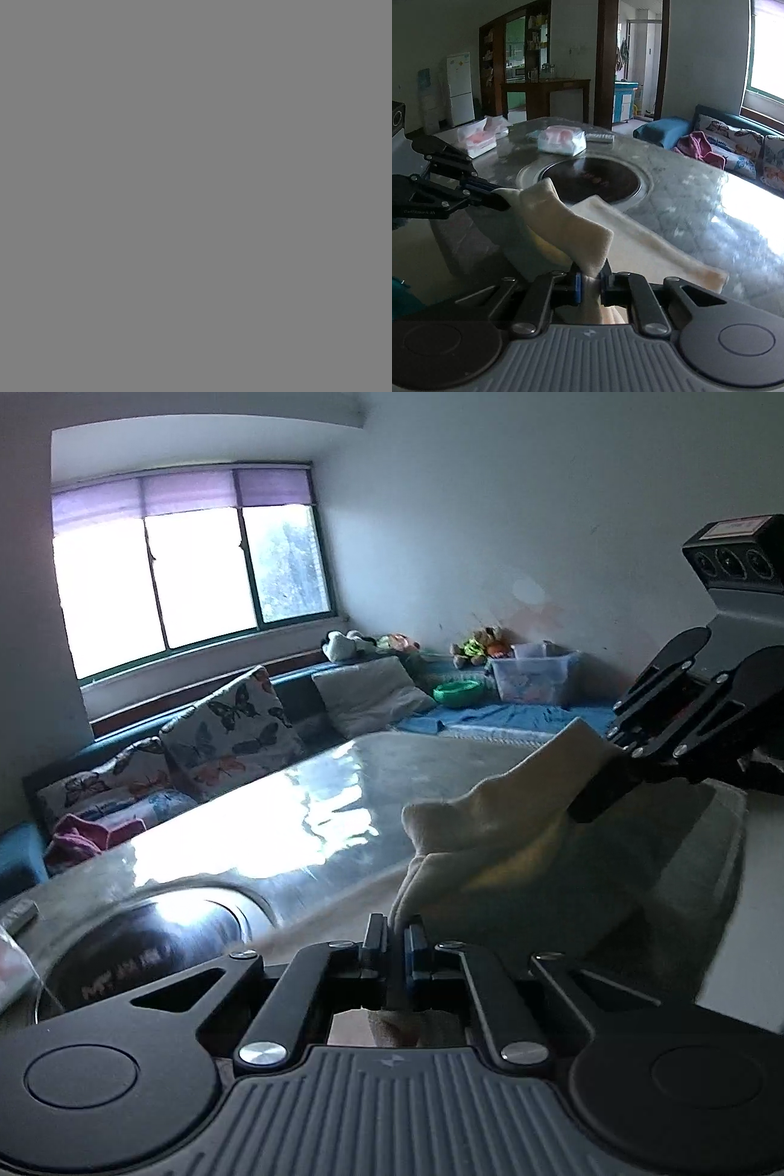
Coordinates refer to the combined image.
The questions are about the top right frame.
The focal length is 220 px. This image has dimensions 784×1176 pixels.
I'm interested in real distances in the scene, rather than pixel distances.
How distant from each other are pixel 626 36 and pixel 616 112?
159.9cm

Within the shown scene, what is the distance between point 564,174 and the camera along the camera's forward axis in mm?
546

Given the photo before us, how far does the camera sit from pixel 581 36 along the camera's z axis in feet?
6.94

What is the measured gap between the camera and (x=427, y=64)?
9.463ft

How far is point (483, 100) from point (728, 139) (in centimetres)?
400.7

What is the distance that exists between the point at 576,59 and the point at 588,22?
0.48 metres

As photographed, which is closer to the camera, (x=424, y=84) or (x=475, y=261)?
(x=475, y=261)

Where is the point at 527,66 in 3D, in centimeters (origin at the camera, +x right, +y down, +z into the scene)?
(-86.9, -188.2, 278.5)

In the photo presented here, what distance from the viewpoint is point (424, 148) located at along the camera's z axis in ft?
0.73

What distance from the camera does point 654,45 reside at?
3.37 m

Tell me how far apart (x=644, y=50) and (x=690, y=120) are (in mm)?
2432

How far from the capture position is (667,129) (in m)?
1.43

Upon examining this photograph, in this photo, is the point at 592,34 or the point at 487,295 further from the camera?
the point at 592,34

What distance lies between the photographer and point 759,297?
0.24 metres

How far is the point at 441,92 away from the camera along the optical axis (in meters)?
3.33

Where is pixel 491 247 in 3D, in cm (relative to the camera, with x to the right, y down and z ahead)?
(-15.3, 8.0, 32.5)

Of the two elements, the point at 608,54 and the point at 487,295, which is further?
the point at 608,54

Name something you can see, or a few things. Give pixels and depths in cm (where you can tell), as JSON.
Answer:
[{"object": "table", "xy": [725, 211], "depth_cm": 43.0}, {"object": "cream cloth", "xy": [566, 223]}]
